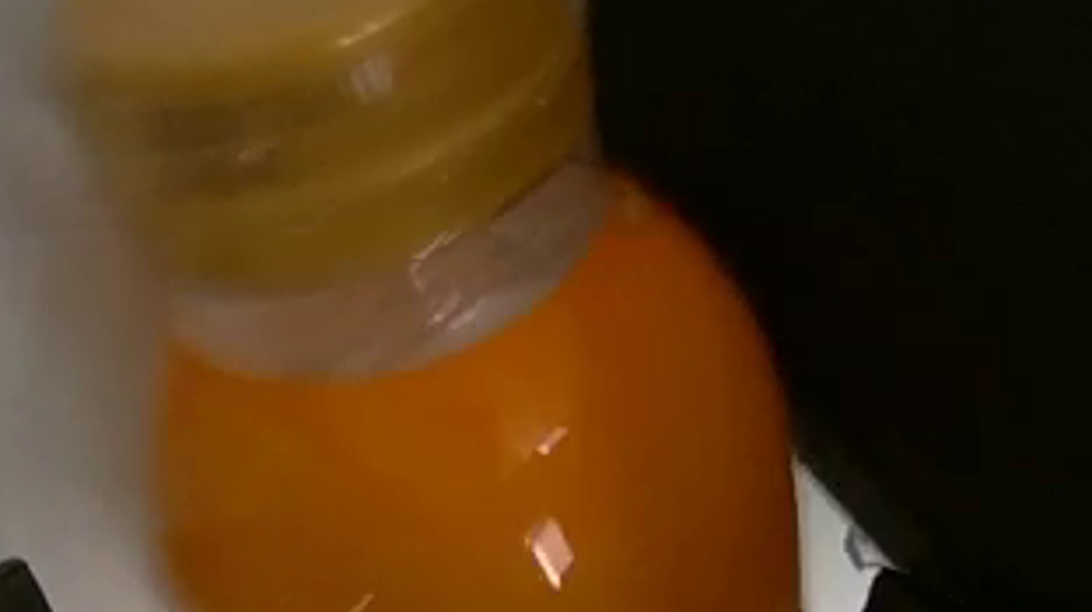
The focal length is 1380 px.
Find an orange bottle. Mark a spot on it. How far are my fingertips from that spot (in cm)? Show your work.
Where the fingertips would meet: pixel (446, 600), depth: about 14.9 cm
Orange bottle: pixel (477, 442), depth: about 10.6 cm
Ahead = object depth - fingertip depth = 10.6 - 14.9 = -4.3 cm
Right of the fingertips: about 0.4 cm
Down from the fingertips: about -1.7 cm
Total distance = sqrt(ahead^2 + right^2 + down^2) = sqrt((-4.3)^2 + 0.4^2 + (-1.7)^2) = 4.6 cm
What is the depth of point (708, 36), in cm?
12.5
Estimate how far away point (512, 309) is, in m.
0.106
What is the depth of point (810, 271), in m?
0.122
